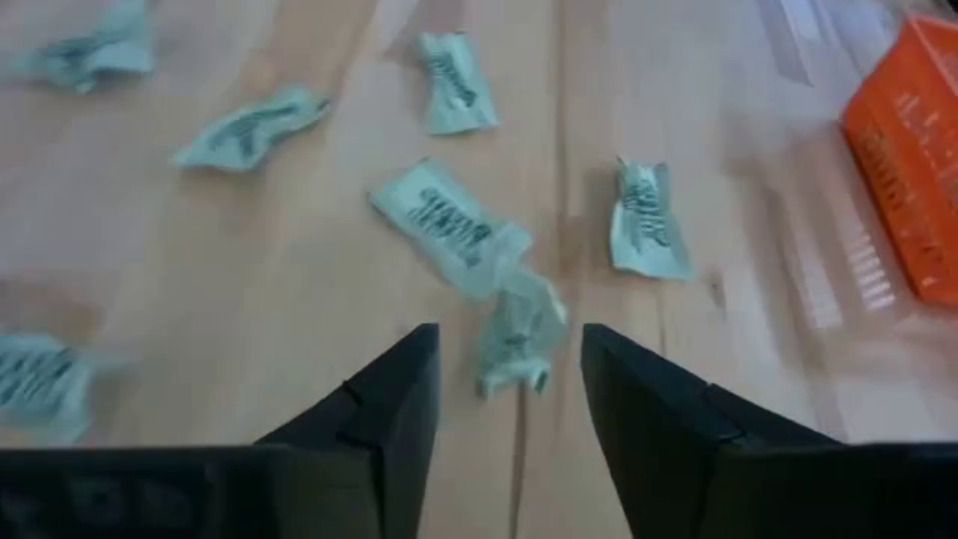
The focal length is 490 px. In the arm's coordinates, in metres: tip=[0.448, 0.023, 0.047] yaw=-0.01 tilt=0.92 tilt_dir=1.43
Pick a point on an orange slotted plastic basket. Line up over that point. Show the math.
Orange slotted plastic basket: pixel (900, 119)
Where the gripper would land: (479, 415)
Gap right in the image ~ 0.212 m
Gap up in the image ~ 0.151 m
Image right, in the arm's axes = (cos(yaw), sin(yaw)) = (cos(-0.01), sin(-0.01)) = (1.000, -0.010)
Image up, in the arm's axes = (-sin(yaw), cos(yaw)) = (0.010, 1.000)
Move = gap right * image right + gap up * image up = 0.212 * (1.000, -0.010) + 0.151 * (0.010, 1.000) = (0.214, 0.149) m
Target = tip + move = (0.448, 0.023) + (0.214, 0.149) = (0.662, 0.172) m
Length of the move = sqrt(0.214**2 + 0.149**2) = 0.261 m
Already lined up (within 0.02 m)? 0.261 >= 0.02, so no
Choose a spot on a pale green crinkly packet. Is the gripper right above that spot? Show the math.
Pale green crinkly packet: pixel (234, 142)
Where the gripper would land: (479, 415)
Gap right in the image ~ -0.092 m
Gap up in the image ~ 0.086 m
Image right, in the arm's axes = (cos(yaw), sin(yaw)) = (cos(-0.01), sin(-0.01)) = (1.000, -0.010)
Image up, in the arm's axes = (-sin(yaw), cos(yaw)) = (0.010, 1.000)
Move = gap right * image right + gap up * image up = -0.092 * (1.000, -0.010) + 0.086 * (0.010, 1.000) = (-0.091, 0.087) m
Target = tip + move = (0.448, 0.023) + (-0.091, 0.087) = (0.357, 0.110) m
Length of the move = sqrt((-0.091)**2 + 0.087**2) = 0.126 m
Lined up (within 0.02 m)? 0.126 >= 0.02, so no
